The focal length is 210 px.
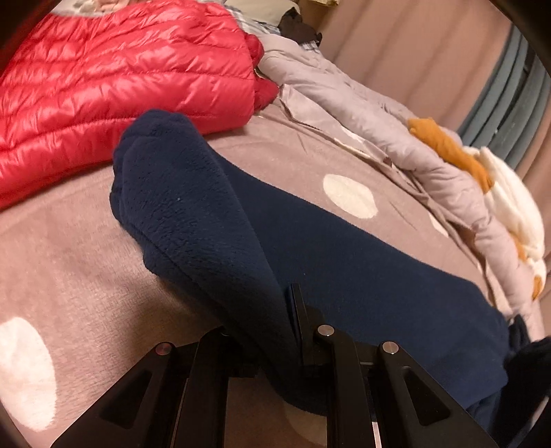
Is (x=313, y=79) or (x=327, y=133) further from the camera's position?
(x=313, y=79)

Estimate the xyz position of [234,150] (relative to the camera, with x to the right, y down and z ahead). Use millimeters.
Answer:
(-43, -93, 212)

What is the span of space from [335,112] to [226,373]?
0.497 meters

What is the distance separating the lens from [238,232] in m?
0.089

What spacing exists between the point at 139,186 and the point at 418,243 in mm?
265

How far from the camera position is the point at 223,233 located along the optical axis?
0.085 m

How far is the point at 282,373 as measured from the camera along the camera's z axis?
2.70 inches

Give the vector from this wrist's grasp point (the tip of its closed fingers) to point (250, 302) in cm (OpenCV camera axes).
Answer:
(-0.9, -1.1, -5.5)

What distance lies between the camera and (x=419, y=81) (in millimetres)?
703

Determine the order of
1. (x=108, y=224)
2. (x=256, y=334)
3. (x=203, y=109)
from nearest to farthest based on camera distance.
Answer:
(x=256, y=334) < (x=108, y=224) < (x=203, y=109)

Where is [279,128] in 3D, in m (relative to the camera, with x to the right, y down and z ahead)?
(0.007, -0.155, 0.278)

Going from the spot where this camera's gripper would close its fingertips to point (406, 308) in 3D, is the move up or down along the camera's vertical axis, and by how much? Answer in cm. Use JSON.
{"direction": "down", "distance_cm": 2.1}

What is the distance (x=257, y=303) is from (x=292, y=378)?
33 mm

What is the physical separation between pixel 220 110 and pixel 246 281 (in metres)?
0.198

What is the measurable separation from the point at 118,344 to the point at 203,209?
0.078m

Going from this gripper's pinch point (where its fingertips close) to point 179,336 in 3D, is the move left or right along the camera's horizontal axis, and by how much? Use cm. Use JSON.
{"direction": "left", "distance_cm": 4.7}

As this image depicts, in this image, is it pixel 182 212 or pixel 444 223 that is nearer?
pixel 182 212

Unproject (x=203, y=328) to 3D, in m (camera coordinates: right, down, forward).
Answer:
(-0.036, 0.046, 0.096)

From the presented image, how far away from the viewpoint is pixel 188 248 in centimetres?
7.4

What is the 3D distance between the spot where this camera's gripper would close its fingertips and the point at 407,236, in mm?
174

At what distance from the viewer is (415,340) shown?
0.405ft

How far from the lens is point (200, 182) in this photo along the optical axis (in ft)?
0.298

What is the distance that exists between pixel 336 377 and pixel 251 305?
0.039 meters

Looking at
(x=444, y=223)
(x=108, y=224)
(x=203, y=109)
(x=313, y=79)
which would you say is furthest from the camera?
(x=313, y=79)

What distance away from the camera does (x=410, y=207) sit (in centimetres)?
25.6

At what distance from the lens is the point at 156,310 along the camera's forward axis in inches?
3.60

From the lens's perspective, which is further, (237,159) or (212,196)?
(237,159)
